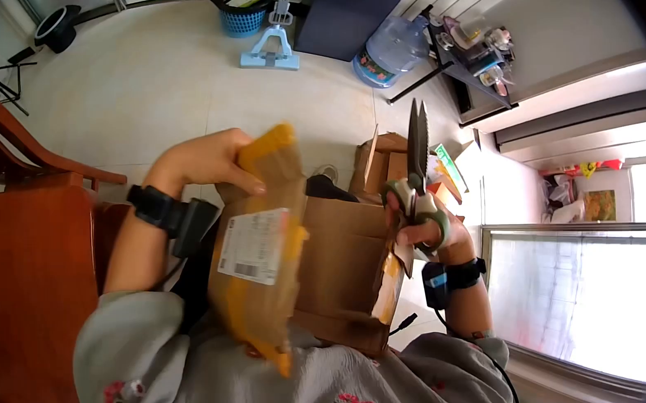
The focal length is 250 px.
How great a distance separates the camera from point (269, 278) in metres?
0.220

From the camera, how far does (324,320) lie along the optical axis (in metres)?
0.322

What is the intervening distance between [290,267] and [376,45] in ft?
3.817

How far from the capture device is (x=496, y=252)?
1297mm

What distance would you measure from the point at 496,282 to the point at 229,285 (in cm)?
161.2

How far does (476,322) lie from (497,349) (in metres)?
0.058

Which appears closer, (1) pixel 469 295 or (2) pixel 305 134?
(1) pixel 469 295

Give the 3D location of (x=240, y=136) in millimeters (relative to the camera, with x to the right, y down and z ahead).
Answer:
(-89, -73, 263)

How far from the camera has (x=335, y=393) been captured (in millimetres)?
188

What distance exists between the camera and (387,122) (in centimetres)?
123.2

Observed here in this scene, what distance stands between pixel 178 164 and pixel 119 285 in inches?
5.69

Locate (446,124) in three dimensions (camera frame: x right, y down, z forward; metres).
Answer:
(0.778, -0.495, 1.404)

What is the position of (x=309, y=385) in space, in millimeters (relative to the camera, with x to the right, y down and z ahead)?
(-9, 163, 181)

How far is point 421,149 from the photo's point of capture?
23.4 cm

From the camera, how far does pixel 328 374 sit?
215 millimetres

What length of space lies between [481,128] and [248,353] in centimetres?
193.1

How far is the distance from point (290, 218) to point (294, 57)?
1090 millimetres

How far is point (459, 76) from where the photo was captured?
90.7 centimetres

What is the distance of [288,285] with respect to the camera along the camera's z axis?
0.208m
